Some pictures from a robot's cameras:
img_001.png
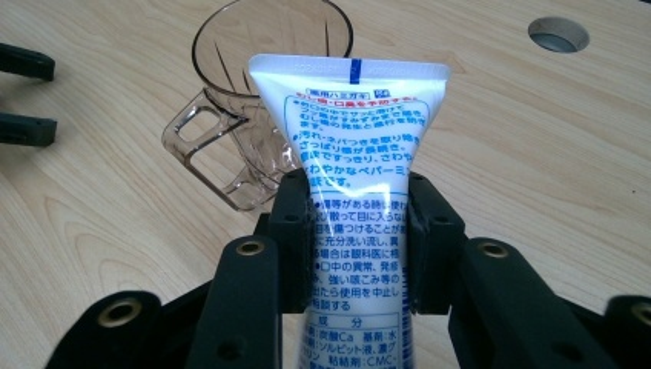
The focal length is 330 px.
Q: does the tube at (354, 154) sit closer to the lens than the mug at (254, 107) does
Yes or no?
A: yes
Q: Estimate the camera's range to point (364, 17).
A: 32.0cm
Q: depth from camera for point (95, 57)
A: 31.4cm
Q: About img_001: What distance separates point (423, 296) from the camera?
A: 8.2cm
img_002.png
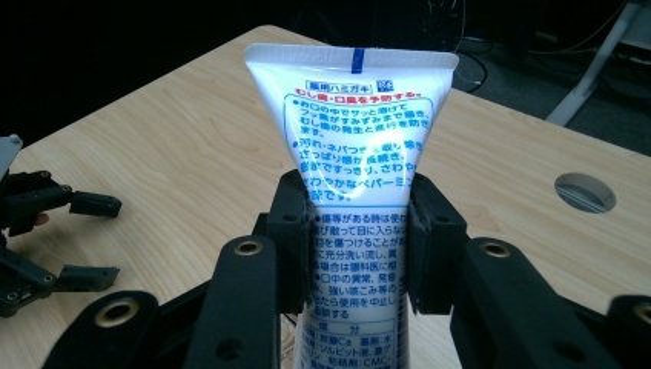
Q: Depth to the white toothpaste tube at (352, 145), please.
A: 9.1cm
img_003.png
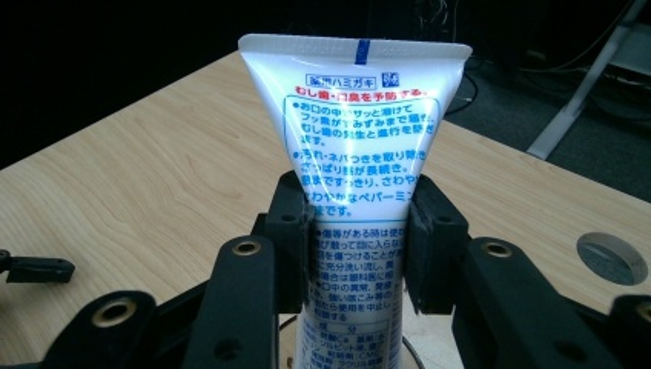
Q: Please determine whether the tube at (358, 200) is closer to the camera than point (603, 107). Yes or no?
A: yes
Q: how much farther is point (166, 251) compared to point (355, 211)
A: 20.9cm
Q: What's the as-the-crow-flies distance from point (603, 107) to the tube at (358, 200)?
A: 182.0cm
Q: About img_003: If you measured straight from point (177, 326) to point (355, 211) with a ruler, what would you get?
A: 4.8cm
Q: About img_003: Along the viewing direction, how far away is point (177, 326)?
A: 6.7cm
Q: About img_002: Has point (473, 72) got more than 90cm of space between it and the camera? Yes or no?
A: yes
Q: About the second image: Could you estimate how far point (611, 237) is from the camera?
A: 28.1cm
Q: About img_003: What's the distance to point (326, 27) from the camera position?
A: 137.3cm
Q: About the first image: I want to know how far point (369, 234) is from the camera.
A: 8.7cm
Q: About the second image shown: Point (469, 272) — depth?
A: 7.0cm
